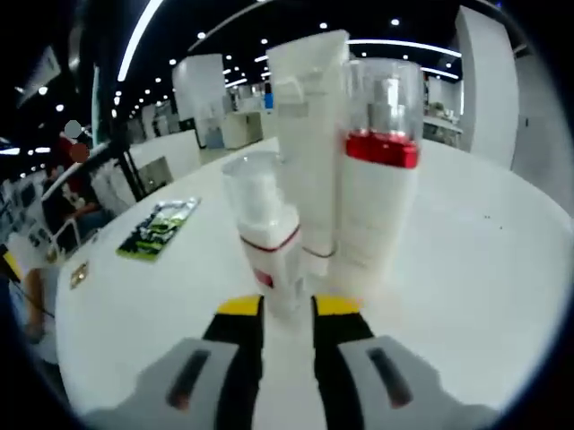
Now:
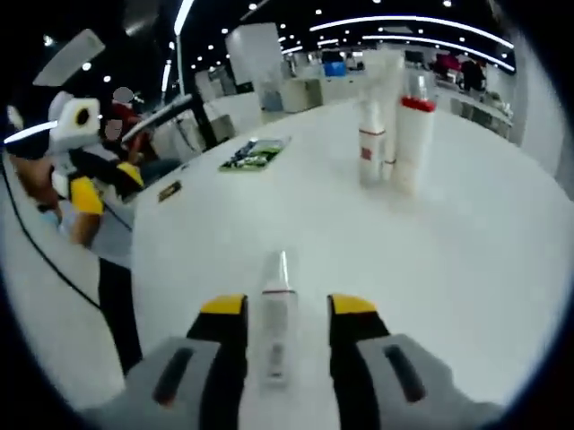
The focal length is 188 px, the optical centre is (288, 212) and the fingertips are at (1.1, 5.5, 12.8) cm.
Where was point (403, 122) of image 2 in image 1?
[349, 178]
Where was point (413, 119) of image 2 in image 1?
[379, 177]
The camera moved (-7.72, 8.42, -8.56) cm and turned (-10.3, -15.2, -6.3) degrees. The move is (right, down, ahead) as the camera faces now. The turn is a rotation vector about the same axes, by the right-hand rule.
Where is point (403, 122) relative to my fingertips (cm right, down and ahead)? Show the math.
Same point in image 1: (349, 178)
Lens distortion: too large to triangulate
Depth ≈ 16.8 cm
Right of the camera ≈ 13.2 cm
Down from the camera ≈ -10.4 cm
From the fingertips = (right, down, depth) - fingertips = (13.2, -10.4, 16.8) - (1.1, 5.5, 12.8) = (12.1, -15.9, 4.0) cm
Would closing now pinch that exact spot? no
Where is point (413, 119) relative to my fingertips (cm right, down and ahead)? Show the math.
Same point in image 1: (379, 177)
Lens distortion: too large to triangulate
Depth ≈ 15.2 cm
Right of the camera ≈ 13.7 cm
Down from the camera ≈ -10.2 cm
From the fingertips = (right, down, depth) - fingertips = (13.7, -10.2, 15.2) - (1.1, 5.5, 12.8) = (12.6, -15.7, 2.4) cm
Would closing now pinch that exact spot? no
